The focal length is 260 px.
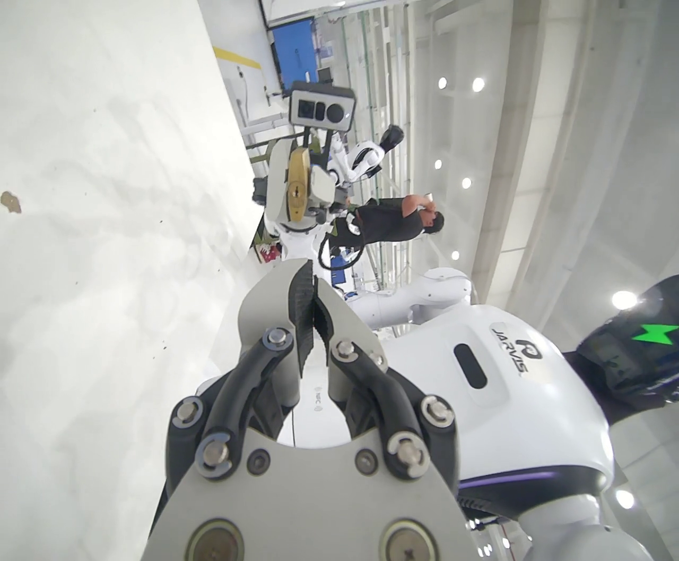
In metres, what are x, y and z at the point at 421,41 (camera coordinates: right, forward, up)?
(1.737, 4.088, 4.175)

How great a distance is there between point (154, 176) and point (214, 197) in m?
0.145

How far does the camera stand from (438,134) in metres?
4.776

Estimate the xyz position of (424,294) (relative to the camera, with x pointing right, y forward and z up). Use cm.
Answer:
(22.8, 56.0, -2.3)

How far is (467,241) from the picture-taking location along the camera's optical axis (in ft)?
15.942

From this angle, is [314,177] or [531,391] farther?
[531,391]

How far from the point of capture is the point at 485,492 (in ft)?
0.959

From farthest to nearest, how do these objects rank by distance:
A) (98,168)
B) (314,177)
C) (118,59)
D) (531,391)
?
(531,391) → (118,59) → (98,168) → (314,177)

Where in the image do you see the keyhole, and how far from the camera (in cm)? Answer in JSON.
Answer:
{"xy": [298, 189], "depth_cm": 16.8}

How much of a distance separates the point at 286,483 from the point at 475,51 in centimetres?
539.0

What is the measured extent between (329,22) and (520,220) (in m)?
4.776

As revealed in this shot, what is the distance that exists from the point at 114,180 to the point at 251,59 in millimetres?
4318

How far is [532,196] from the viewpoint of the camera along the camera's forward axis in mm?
3423

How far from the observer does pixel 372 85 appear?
4.724m

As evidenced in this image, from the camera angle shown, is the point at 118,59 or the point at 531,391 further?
the point at 531,391

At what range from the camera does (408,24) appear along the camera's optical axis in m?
3.942

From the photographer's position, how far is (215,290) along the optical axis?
38.6 cm

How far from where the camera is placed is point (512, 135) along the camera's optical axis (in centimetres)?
338.0
